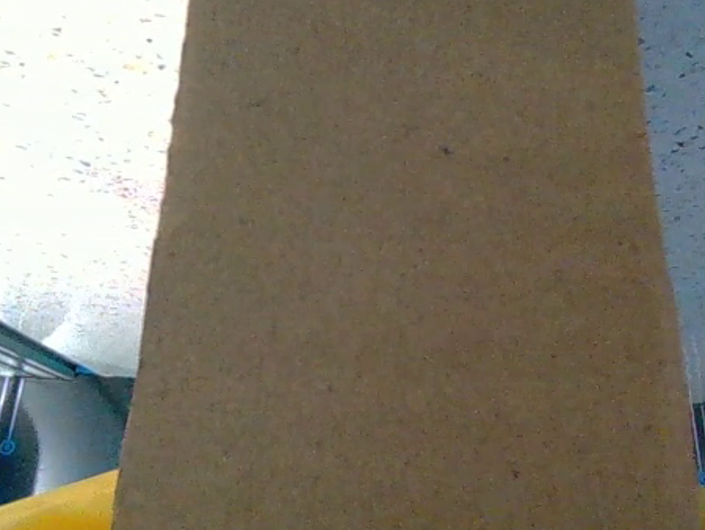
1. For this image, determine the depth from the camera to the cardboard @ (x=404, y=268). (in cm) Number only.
5.8
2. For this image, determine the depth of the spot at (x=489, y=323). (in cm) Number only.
5.6
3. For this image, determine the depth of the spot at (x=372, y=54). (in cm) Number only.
6.4
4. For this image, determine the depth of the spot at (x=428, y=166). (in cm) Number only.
6.0
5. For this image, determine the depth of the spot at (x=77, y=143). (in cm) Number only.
19.2
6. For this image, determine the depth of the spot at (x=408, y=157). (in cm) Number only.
6.1
